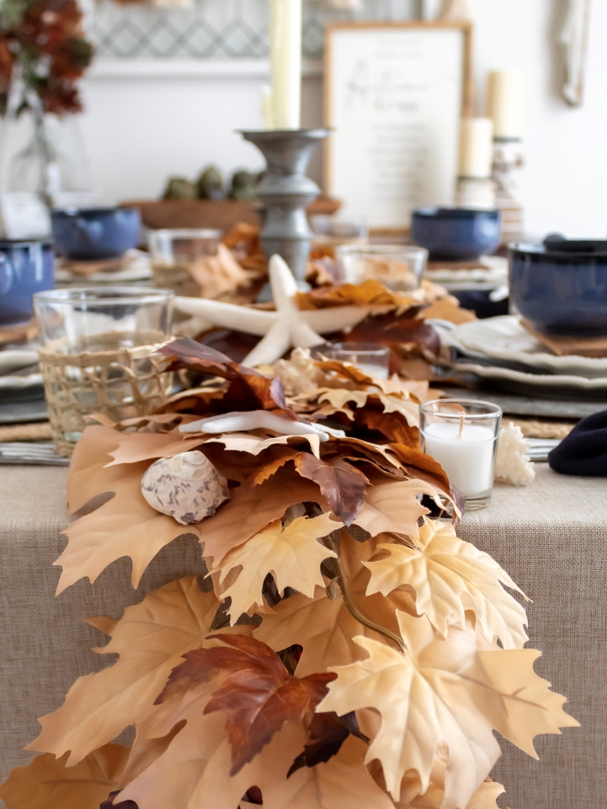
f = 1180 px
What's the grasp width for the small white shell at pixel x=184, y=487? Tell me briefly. Probably around 6.0 centimetres.
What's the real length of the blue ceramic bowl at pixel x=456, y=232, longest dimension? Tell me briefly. Roughly 11.7 centimetres.
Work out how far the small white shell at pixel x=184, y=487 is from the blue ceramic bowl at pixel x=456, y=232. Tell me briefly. Just about 85.2 centimetres.
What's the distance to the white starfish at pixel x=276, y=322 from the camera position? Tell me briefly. The depth is 110.5 centimetres.
